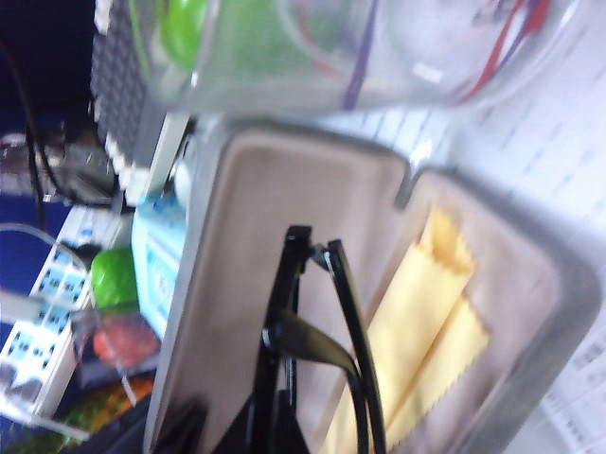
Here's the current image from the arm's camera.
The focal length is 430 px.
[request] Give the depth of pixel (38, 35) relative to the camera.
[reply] 0.402 m
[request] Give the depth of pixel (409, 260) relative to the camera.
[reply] 0.141 m
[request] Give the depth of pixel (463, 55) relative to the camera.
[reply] 0.095 m
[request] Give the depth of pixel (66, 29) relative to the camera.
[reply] 0.414 m
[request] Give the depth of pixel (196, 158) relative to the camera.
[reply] 0.347 m
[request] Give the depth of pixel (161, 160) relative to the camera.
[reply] 0.369 m
